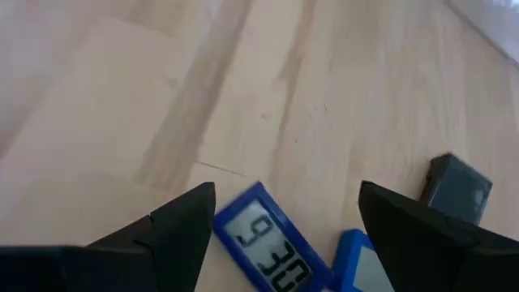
Question: If the robot shifts sideways to the camera's right, does it go away from or toward the dark grey rectangle at x=458, y=186?
Answer: toward

Question: Imagine showing someone this image flipped left-to-right; which object would they see farther right, the dark grey rectangle at x=458, y=186 or the digit display at x=259, y=242?
Answer: the digit display

